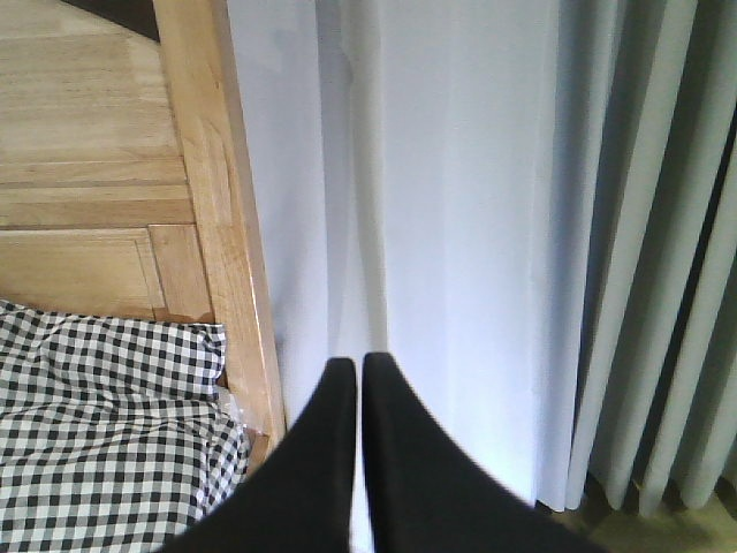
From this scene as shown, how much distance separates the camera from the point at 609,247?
889 millimetres

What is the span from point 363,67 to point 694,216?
53.4 centimetres

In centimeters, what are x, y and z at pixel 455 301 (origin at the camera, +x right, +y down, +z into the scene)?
(15.1, 7.4, 86.9)

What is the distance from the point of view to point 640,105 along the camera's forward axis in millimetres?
789

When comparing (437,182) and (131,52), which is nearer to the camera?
(131,52)

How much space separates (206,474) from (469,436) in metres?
0.506

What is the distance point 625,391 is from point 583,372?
0.363ft

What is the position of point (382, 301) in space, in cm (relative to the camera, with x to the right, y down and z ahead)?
(4.0, 7.3, 85.9)

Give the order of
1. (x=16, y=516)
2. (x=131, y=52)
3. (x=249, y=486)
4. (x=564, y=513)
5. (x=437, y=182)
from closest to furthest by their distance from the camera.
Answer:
1. (x=249, y=486)
2. (x=16, y=516)
3. (x=131, y=52)
4. (x=437, y=182)
5. (x=564, y=513)

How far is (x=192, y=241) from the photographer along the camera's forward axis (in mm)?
693

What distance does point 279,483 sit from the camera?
2.86 inches

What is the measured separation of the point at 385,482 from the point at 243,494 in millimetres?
18

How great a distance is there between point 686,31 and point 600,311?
0.425 meters

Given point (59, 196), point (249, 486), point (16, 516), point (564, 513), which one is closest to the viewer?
point (249, 486)

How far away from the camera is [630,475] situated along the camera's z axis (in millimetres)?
1123

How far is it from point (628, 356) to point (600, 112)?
0.478 m

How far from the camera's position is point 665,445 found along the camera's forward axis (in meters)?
1.045

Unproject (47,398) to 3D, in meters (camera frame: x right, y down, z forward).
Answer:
(-0.357, 0.168, 0.667)

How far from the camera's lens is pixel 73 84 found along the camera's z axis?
630 millimetres

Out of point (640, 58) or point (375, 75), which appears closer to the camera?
point (375, 75)

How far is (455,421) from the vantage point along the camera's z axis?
38.88 inches

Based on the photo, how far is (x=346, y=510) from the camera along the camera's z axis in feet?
0.226

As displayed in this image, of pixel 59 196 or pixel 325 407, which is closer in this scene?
pixel 325 407
